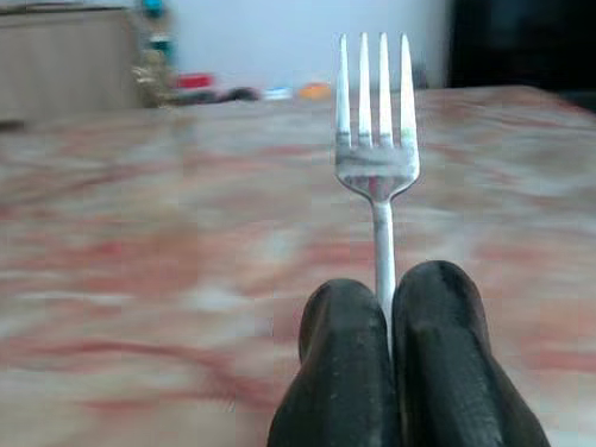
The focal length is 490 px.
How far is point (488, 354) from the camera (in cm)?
7.0
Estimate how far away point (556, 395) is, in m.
0.211
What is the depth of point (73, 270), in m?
0.339
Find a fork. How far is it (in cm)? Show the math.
Pixel: (377, 148)
Opposite edges: (339, 181), (415, 181)
Span in pixels = 415 - 339 = 76 px
True span: about 2.0 cm
Depth = focal length * true span / span in pixels = 490 * 2.0 / 76 = 12.9 cm
